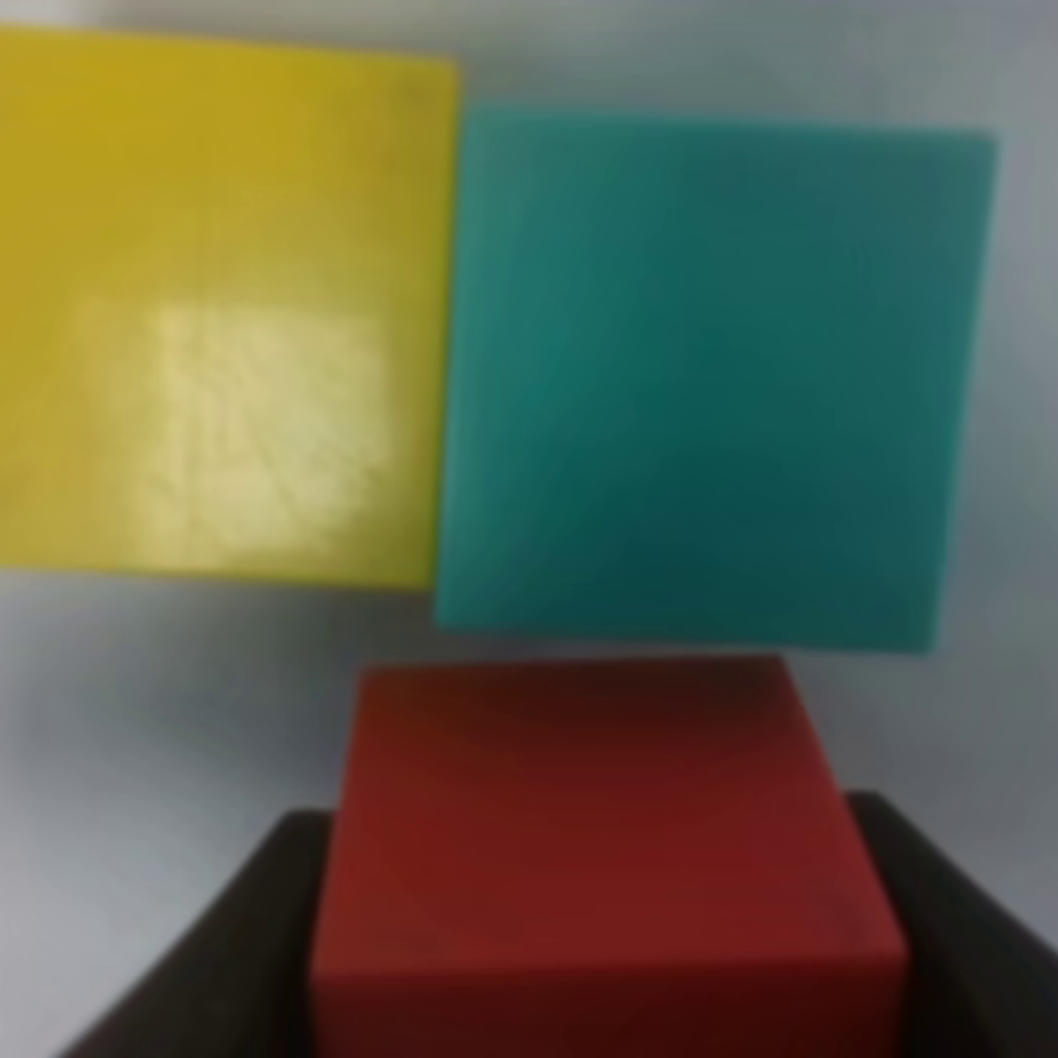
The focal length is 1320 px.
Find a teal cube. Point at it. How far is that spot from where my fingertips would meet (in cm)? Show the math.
Where the fingertips would meet: at (569, 878), depth ~ 12.0 cm
Teal cube: at (710, 375), depth ~ 9.4 cm
Ahead = object depth - fingertip depth = 9.4 - 12.0 = -2.6 cm
Right of the fingertips ~ 0.9 cm
Down from the fingertips ~ -4.2 cm
Distance = sqrt(ahead**2 + right**2 + down**2) = sqrt((-2.6)**2 + 0.9**2 + (-4.2)**2) = 5.0 cm
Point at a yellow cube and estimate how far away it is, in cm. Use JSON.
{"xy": [173, 298], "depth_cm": 9.6}
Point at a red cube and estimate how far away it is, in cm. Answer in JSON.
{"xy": [600, 847], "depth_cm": 10.0}
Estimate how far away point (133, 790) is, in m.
0.154
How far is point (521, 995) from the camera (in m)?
0.091
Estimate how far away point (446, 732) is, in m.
0.112
